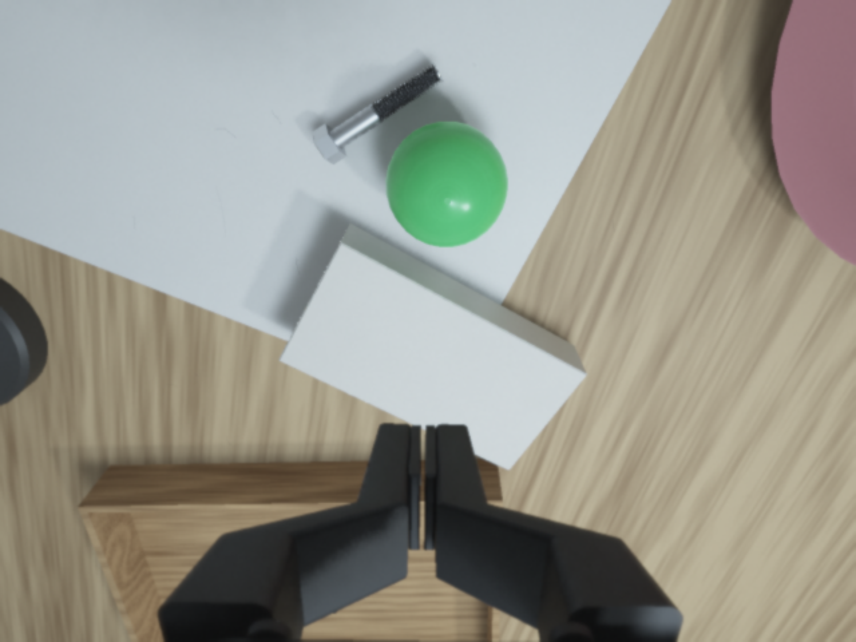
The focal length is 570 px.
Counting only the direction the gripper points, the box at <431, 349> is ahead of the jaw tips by 7 inches.
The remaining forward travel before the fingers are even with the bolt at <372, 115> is 8 inches.
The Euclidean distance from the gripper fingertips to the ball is 6 inches.
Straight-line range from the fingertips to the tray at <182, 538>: 14 inches.
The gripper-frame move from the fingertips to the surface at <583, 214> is 3 inches to the right, 0 inches up and 8 inches forward.
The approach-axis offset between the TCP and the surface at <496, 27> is 8 inches.
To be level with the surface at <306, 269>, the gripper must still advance 8 inches.
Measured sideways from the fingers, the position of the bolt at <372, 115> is 1 inch to the left.
